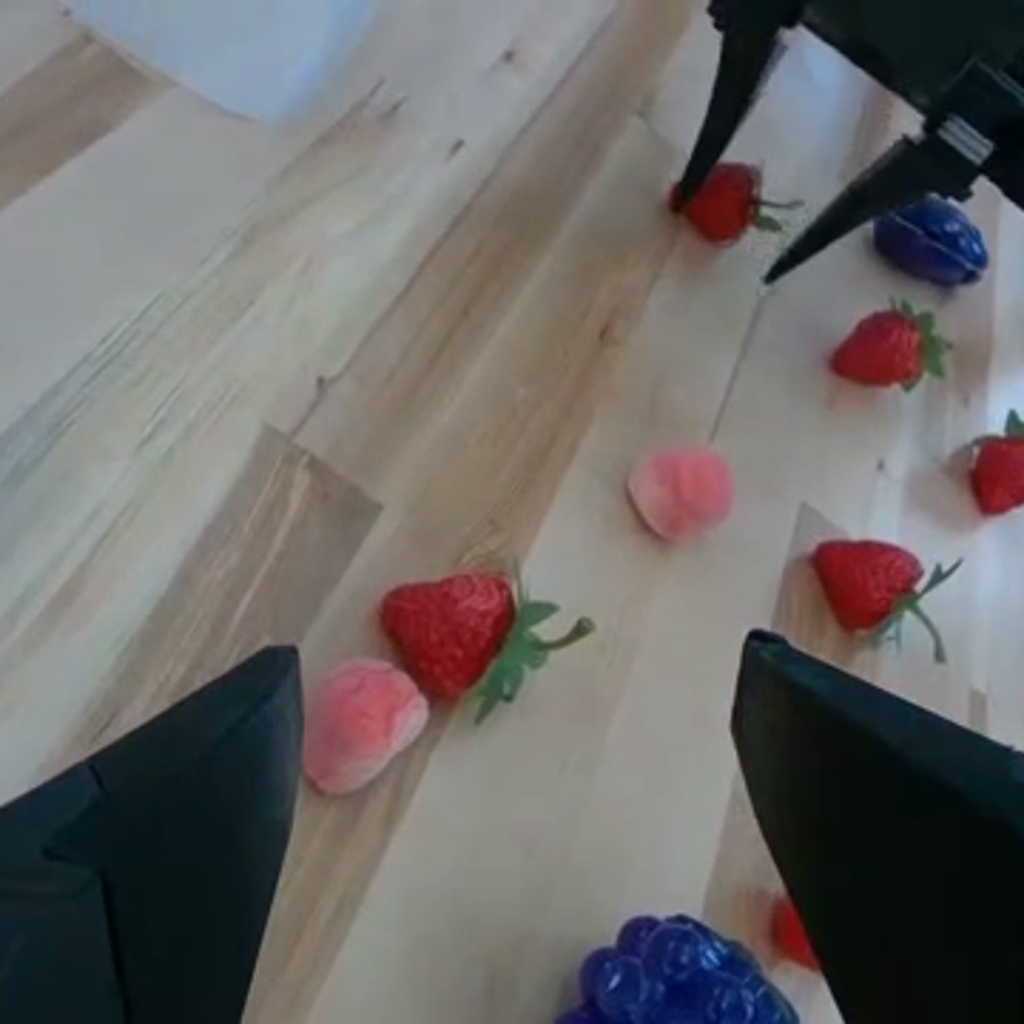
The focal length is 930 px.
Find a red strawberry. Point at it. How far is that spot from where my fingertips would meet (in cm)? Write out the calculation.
Where the fingertips would meet: pixel (512, 683), depth ≈ 11.0 cm
Red strawberry: pixel (1016, 473), depth ≈ 38.7 cm
Forward = object depth - fingertip depth = 38.7 - 11.0 = 27.7 cm
Right of the fingertips ≈ 23.9 cm
Down from the fingertips ≈ -3.9 cm
Total distance = √(forward² + right² + down²) = √(27.7² + 23.9² + (-3.9)²) = 36.8 cm
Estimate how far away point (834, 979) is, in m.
0.08
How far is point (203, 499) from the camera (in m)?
0.24
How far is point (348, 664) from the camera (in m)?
0.23
